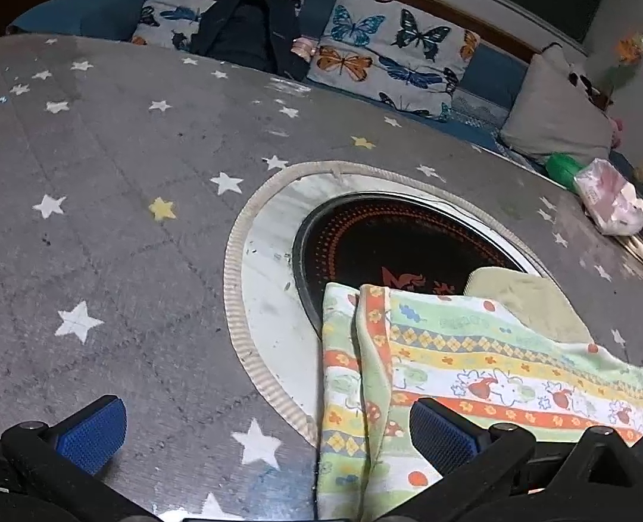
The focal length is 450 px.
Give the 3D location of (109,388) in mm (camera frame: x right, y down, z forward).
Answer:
(-95, 57, 178)

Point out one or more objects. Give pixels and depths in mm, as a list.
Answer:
- folded cloth [475,357]: 250 mm

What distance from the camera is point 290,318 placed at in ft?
0.829

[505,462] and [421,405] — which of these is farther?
[421,405]

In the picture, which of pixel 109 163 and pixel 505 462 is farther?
pixel 109 163

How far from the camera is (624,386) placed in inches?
11.27

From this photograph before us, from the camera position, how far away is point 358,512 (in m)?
0.166

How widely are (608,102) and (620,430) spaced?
263.6cm

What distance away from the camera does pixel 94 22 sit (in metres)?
1.119

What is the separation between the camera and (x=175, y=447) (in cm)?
17.0

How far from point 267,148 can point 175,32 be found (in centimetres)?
132.3

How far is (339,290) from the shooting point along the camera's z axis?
10.50 inches

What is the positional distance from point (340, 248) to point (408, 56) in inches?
63.21

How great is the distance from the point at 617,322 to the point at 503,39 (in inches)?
82.09

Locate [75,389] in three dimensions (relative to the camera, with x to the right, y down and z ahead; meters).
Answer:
(-0.109, 0.057, 0.171)

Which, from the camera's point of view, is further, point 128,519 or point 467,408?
point 467,408

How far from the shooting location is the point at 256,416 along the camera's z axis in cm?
19.5

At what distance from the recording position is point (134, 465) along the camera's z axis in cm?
15.7
